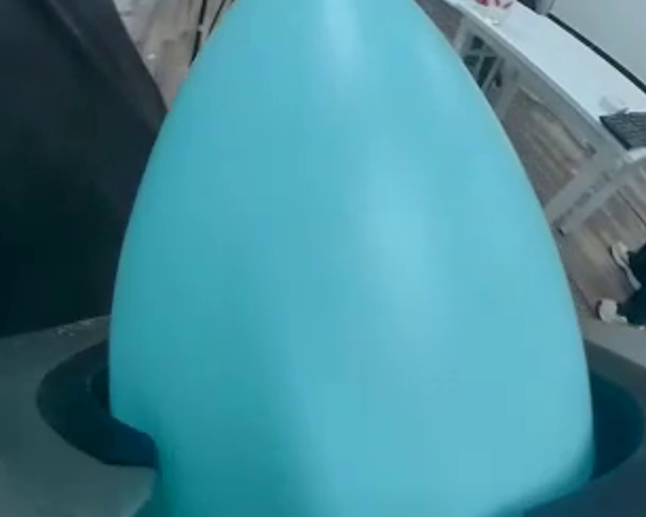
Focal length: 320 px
the surface at x=165, y=53 depth (from camera) (cm): 194
distance camera to the surface at x=463, y=43 (cm): 114
camera depth of the surface at x=602, y=247 (cm): 155
the surface at x=604, y=281 depth (cm): 146
the surface at x=556, y=72 distance to camera (cm): 81
the surface at x=644, y=226 distance from viewpoint (cm): 165
